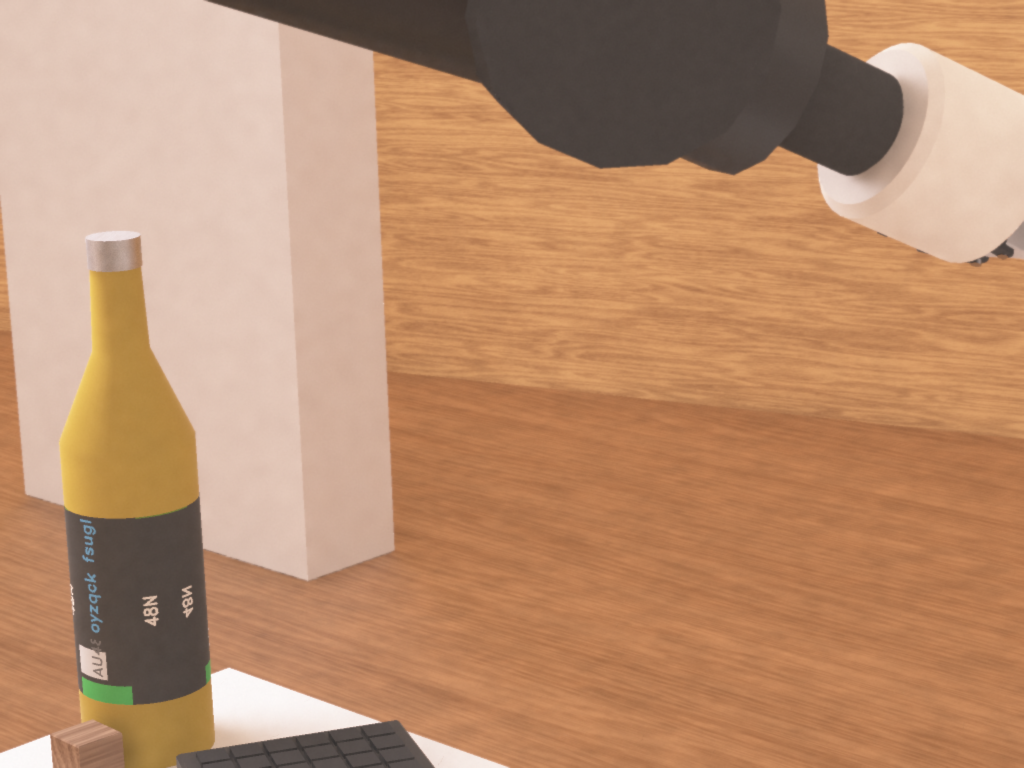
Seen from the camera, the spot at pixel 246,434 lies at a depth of 3.53 metres.
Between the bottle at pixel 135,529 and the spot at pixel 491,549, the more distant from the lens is the spot at pixel 491,549.
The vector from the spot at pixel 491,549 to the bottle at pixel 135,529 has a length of 2.36 metres.
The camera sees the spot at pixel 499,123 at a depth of 4.50 metres.
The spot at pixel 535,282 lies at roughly 4.55 metres from the camera.
